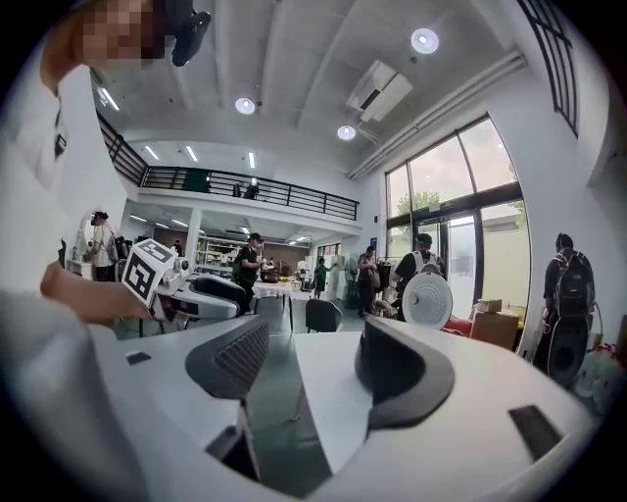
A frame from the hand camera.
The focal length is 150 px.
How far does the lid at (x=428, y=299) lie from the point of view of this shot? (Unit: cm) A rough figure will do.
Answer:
52 cm, roughly.
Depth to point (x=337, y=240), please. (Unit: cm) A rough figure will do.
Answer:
Depth: 639 cm.
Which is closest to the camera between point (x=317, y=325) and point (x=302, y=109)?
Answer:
Point (x=317, y=325) is nearer.
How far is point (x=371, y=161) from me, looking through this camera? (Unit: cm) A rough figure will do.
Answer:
Point (x=371, y=161) sits about 428 cm away.
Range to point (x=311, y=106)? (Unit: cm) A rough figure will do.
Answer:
It's roughly 347 cm from the lens.
